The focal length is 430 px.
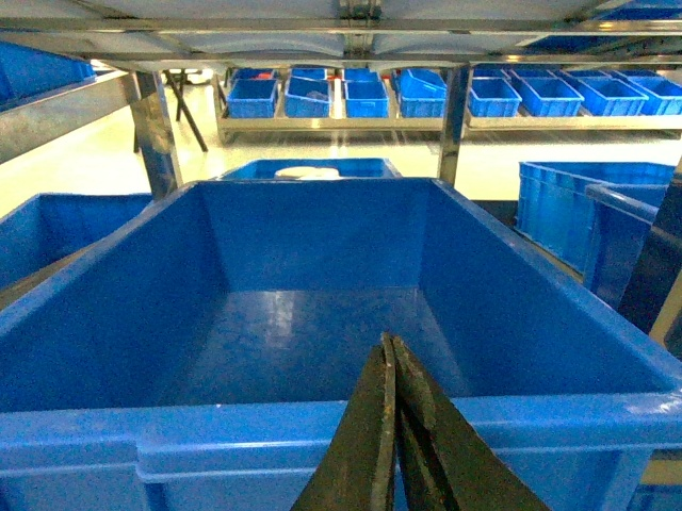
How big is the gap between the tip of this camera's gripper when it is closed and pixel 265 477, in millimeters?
101

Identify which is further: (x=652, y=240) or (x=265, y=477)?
(x=652, y=240)

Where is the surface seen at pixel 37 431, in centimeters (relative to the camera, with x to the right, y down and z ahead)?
(-11.5, 6.1, 15.6)

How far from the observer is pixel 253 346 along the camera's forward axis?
523mm

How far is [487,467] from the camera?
0.065 metres

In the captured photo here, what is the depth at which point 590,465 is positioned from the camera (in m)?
0.189

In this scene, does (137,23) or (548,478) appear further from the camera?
(137,23)

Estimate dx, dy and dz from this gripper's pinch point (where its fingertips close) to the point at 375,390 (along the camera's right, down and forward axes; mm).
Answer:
(-4, 1, -19)

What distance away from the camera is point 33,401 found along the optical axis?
240 mm

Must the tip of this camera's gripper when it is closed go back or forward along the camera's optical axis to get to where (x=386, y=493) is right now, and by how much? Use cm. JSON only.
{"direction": "back", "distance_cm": 3.6}

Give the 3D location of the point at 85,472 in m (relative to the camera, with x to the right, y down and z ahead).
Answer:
(-0.097, 0.076, 0.156)

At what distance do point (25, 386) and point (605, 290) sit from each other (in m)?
0.636

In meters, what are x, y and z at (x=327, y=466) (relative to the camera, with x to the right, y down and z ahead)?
(-0.004, 0.031, 0.066)

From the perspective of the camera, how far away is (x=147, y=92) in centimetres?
87.0

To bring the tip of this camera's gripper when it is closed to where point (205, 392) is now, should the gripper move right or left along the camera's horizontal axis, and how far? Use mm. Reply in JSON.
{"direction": "left", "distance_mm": 161}

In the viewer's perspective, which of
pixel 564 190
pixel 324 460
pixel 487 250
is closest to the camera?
pixel 324 460

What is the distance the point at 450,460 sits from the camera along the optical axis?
66 millimetres

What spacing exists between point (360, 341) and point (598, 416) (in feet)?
1.223

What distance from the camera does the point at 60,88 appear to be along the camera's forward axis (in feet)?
2.275

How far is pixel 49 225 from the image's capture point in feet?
3.729

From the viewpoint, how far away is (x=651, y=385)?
19.9 cm

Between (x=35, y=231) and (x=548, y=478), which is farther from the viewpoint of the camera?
(x=35, y=231)

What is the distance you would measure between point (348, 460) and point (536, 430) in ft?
0.421

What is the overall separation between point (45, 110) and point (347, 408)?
760 millimetres

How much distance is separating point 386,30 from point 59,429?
1.358 ft

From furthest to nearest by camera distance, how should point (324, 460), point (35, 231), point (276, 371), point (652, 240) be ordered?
1. point (35, 231)
2. point (276, 371)
3. point (652, 240)
4. point (324, 460)

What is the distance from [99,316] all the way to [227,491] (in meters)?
0.207
